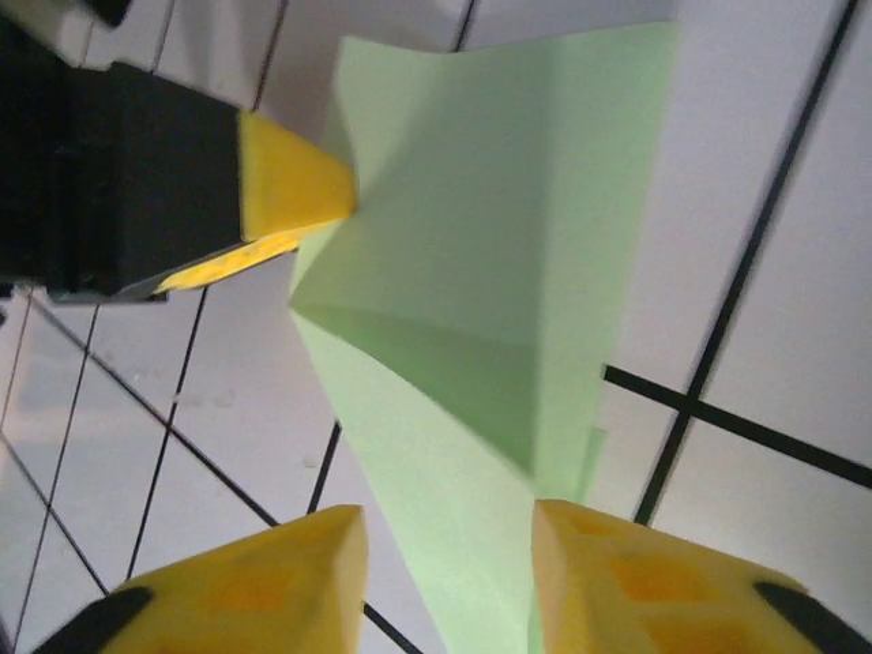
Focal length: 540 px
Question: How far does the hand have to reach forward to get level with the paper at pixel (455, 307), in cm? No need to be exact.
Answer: Roughly 8 cm ahead of the tips.

